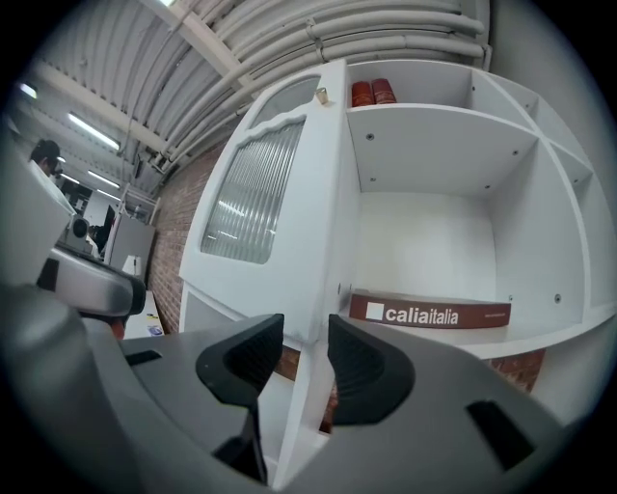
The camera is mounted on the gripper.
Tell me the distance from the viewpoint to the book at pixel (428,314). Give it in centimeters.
Depth: 13.5 cm.
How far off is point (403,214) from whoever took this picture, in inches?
Close to 13.2 in.
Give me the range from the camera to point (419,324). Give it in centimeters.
13.5 cm or so.
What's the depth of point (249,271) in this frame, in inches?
It's about 6.2 in away.
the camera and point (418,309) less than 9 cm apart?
No
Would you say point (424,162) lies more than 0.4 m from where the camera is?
No
